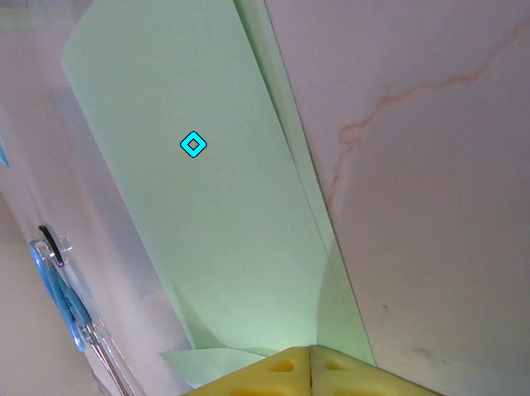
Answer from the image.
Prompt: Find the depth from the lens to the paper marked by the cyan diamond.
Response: 4 inches

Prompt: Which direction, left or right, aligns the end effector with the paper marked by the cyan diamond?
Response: left

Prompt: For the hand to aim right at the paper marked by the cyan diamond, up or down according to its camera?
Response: up

